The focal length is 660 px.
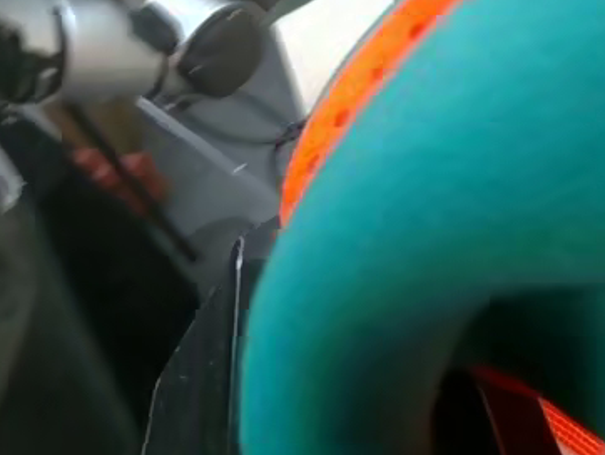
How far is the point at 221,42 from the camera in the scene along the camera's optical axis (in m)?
0.38

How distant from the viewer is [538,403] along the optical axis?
0.07 metres

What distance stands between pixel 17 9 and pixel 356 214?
296mm

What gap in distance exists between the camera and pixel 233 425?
0.06 metres

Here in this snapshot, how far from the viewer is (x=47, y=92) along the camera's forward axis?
31.4 cm

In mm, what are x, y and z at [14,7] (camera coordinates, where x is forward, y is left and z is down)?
(293, 133, -102)

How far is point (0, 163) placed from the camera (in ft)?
0.80

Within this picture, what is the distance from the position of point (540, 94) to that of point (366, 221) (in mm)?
15

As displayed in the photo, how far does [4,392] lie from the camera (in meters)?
0.20

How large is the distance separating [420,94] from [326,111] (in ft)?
0.04

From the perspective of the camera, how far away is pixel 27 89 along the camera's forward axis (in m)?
0.30

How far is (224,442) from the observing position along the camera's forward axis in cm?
6.0

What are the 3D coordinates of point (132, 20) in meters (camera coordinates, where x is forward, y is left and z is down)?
(0.354, 0.094, -0.114)

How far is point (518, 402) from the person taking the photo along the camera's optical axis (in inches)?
2.68

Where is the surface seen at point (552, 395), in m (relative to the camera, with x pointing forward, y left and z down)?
(0.067, -0.024, 0.016)
